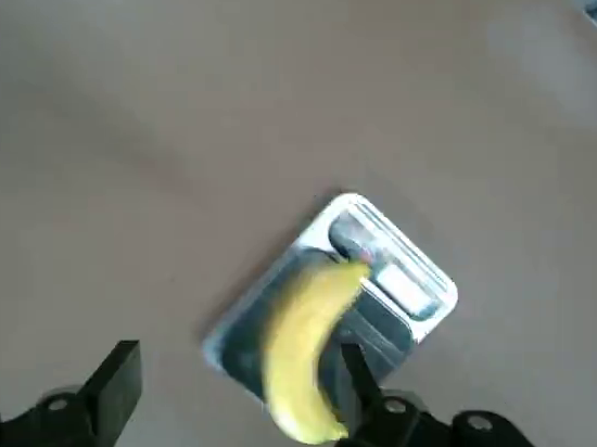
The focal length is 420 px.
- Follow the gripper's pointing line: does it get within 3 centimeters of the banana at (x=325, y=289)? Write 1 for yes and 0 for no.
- 0
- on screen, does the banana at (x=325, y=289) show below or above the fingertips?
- Above.
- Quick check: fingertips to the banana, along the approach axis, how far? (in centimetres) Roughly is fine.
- 20 centimeters.
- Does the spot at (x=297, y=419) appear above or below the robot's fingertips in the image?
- Below.
